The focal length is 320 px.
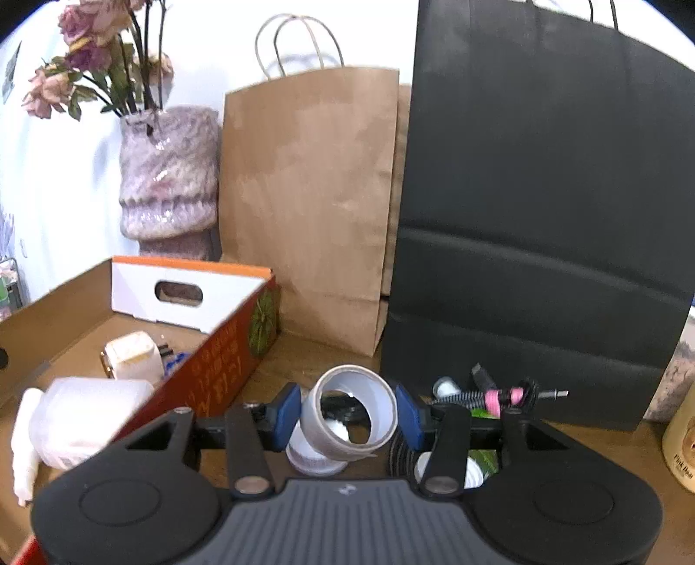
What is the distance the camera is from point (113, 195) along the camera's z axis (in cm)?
48.4

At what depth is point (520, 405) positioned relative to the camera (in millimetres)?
169

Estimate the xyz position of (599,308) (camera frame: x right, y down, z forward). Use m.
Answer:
(0.182, -0.004, 0.183)

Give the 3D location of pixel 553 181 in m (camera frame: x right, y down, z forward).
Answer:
(0.135, -0.087, 0.170)

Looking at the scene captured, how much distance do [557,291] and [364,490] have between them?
203mm

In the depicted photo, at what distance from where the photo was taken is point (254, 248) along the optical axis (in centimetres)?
32.5

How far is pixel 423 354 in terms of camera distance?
24.1cm

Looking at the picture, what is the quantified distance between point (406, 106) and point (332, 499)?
0.300 meters

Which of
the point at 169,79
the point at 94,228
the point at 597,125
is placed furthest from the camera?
the point at 94,228

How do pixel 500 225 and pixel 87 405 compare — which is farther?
pixel 500 225

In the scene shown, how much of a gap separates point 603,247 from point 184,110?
0.402 metres

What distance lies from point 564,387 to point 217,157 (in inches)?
16.71

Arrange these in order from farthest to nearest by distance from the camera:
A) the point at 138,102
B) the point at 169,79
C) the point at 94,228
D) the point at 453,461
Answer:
the point at 94,228 → the point at 169,79 → the point at 138,102 → the point at 453,461

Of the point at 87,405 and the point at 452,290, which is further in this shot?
the point at 452,290

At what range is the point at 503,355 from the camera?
0.718ft

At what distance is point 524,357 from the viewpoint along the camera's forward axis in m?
0.213

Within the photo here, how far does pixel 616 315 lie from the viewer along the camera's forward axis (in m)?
0.179

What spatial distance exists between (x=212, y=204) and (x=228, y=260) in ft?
0.229

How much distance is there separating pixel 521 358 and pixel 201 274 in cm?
29.7

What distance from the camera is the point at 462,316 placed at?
22.1cm

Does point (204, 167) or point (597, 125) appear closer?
point (597, 125)

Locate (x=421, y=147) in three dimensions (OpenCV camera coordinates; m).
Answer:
(0.048, -0.110, 0.191)

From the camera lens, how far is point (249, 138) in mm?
294
